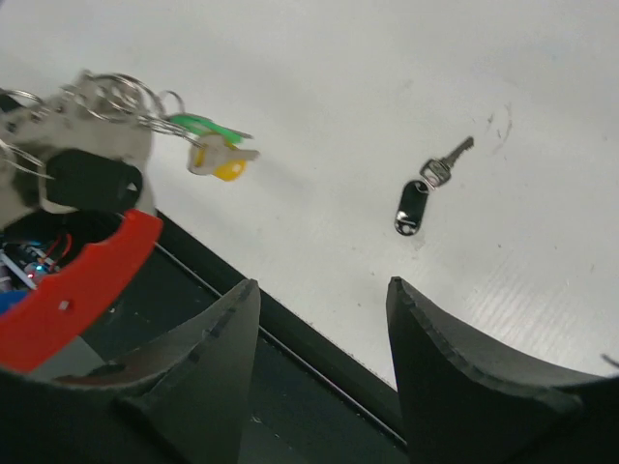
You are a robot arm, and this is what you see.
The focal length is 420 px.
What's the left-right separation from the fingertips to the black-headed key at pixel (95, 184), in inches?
Left by 3.9 inches
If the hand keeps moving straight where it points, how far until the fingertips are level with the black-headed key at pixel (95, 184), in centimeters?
Roughly 5.0 centimeters
